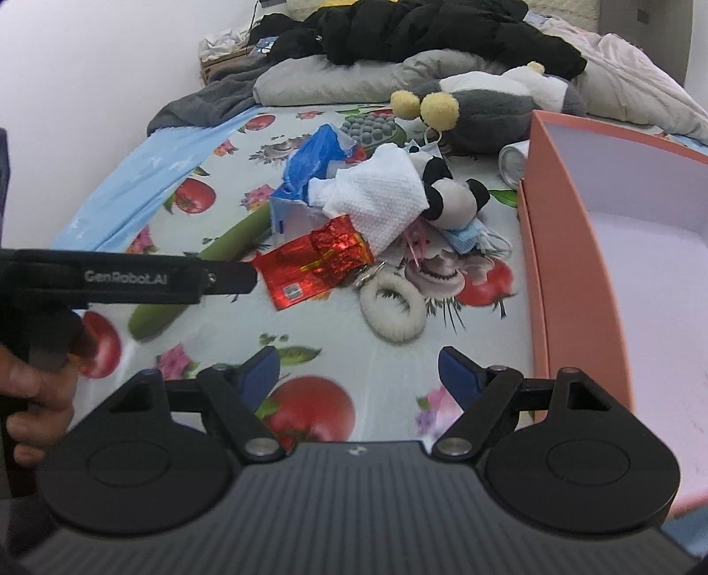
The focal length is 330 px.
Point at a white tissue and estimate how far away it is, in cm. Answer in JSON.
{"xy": [381, 195], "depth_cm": 30.5}
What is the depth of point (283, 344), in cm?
27.4
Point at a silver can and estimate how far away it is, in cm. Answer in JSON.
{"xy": [513, 162], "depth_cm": 35.9}
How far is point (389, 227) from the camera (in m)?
0.300
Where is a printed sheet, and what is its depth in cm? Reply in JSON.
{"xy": [319, 354], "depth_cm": 26.5}
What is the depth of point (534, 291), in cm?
25.4
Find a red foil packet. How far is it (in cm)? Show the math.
Position in the image: (317, 261)
Edge pixels: (267, 287), (363, 239)
Apparent span = sqrt((363 - 267)^2 + (287 - 239)^2) = 107 px
True span ≈ 10.2 cm
Depth = focal length * true span / apparent span = 330 * 10.2 / 107 = 31.5 cm
